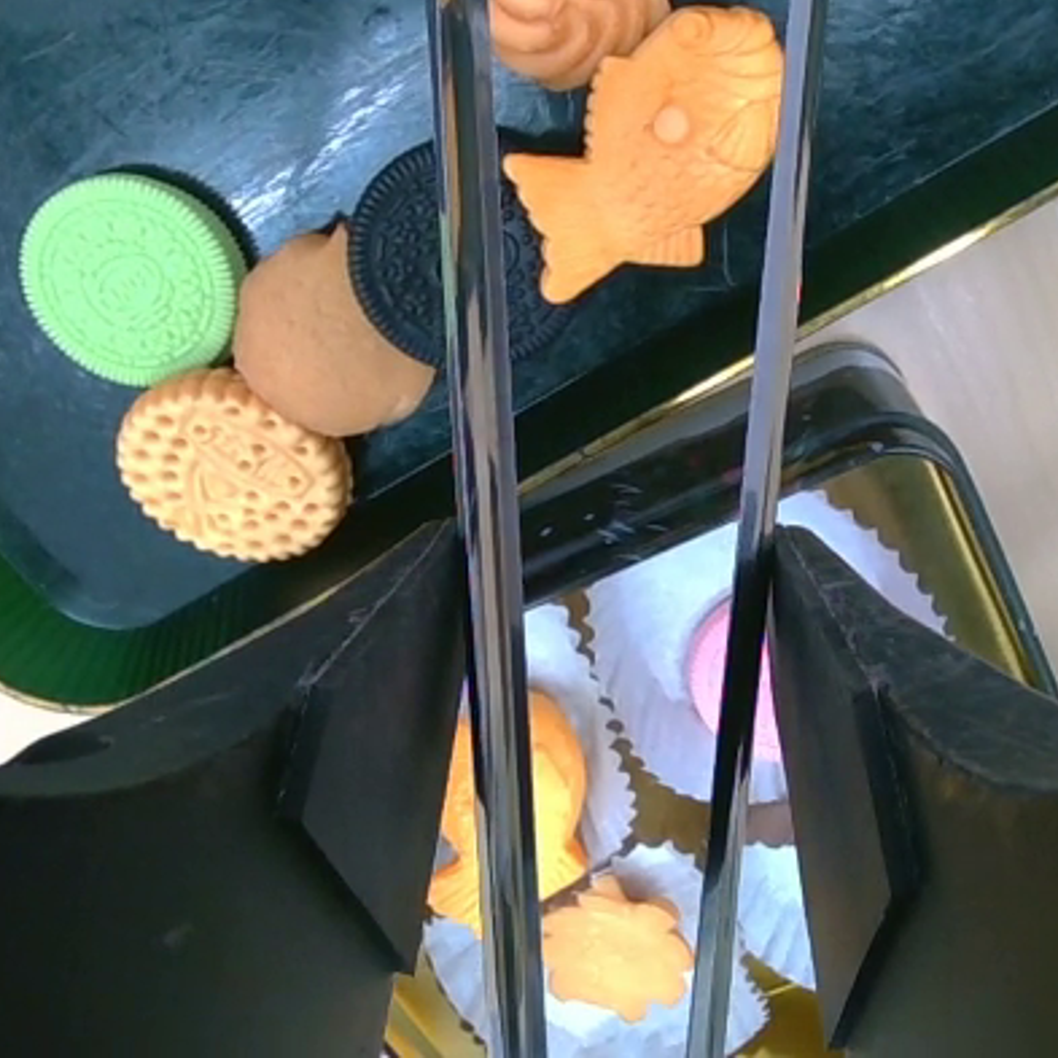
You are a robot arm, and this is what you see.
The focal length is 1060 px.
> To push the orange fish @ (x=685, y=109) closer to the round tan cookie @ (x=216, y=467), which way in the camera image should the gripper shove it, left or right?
Left.
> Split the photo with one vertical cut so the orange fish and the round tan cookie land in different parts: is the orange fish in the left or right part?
Right.
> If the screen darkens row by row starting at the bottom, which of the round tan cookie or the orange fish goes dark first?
The round tan cookie.
